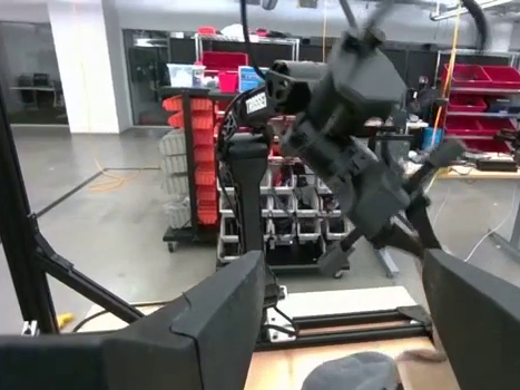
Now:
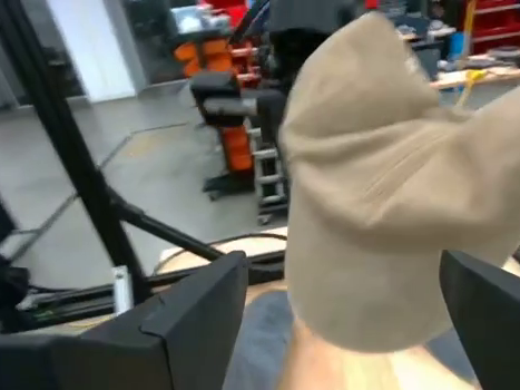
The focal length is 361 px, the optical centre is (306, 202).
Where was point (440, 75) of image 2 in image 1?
[409, 165]
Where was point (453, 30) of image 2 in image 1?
[426, 125]
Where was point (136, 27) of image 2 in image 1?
[134, 70]
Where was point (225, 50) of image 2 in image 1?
[209, 109]
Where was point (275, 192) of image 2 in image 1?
[234, 253]
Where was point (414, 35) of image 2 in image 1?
[392, 124]
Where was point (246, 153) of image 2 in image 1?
[214, 209]
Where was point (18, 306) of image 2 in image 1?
out of view
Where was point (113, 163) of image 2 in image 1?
[75, 196]
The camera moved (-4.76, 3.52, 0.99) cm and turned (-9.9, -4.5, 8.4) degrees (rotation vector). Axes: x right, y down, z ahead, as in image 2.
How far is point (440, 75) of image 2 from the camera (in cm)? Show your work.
Same point in image 1: (409, 165)
Lens distortion: small
With the camera's turn undone = (409, 165) rotated by (9.9, 4.5, -8.4) degrees = (433, 80)
Parallax in x = 433 − 440 = -7 px, too small to triangulate
Depth ≈ 233.0 cm
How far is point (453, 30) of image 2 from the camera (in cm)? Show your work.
Same point in image 1: (426, 125)
Lens distortion: small
With the camera's turn undone = (426, 125) rotated by (9.9, 4.5, -8.4) degrees = (448, 32)
Parallax in x = 448 − 453 = -5 px, too small to triangulate
Depth ≈ 421.7 cm
